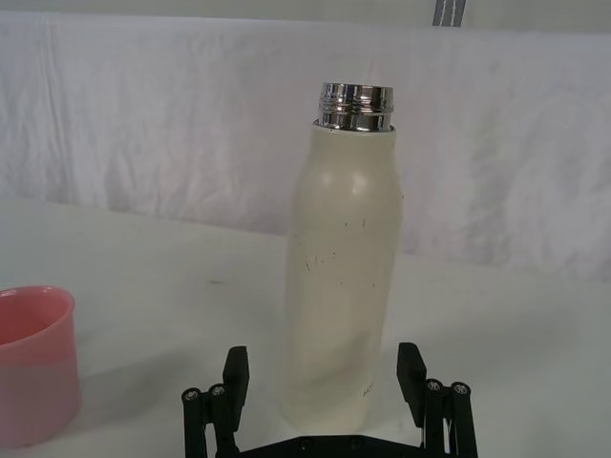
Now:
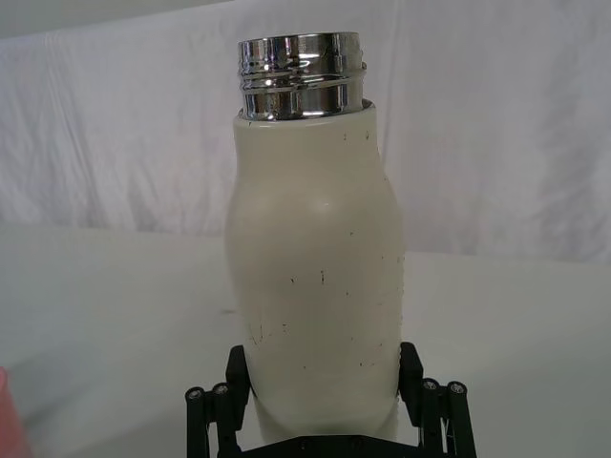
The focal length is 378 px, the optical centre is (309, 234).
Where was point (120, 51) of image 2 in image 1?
[120, 43]
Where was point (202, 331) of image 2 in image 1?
[191, 296]
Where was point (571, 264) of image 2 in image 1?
[485, 267]
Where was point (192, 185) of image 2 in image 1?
[172, 174]
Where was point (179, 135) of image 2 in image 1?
[166, 126]
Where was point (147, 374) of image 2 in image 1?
[147, 324]
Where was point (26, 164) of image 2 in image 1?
out of view
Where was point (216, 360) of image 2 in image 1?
[207, 317]
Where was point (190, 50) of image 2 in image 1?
[189, 53]
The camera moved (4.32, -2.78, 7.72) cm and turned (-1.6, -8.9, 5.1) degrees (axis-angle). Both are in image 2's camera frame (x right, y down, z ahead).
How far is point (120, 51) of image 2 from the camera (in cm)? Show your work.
Same point in image 1: (120, 43)
Lens distortion: small
With the camera's turn undone = (120, 43) rotated by (1.6, 8.9, -5.1) degrees = (171, 57)
Disparity in x = 171 - 120 = 51 px
Pixels from centre = 171 - 309 = -138 px
Depth = (focal length · move right - pixels from centre · move ahead) / disparity = (378 · 4.32 - (-138) · 7.72) / 51 = (1632.96 - (-1065.36)) / 51 = 2698.32 / 51 = 52.9 cm
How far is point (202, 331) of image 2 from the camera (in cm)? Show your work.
Same point in image 1: (191, 296)
Lens distortion: small
With the camera's turn undone = (191, 296) rotated by (1.6, 8.9, -5.1) degrees = (258, 291)
Disparity in x = 258 - 202 = 56 px
Pixels from centre = 258 - 309 = -51 px
Depth = (focal length · move right - pixels from centre · move ahead) / disparity = (378 · 4.32 - (-51) · 7.72) / 56 = (1632.96 - (-393.72)) / 56 = 2026.68 / 56 = 36.2 cm
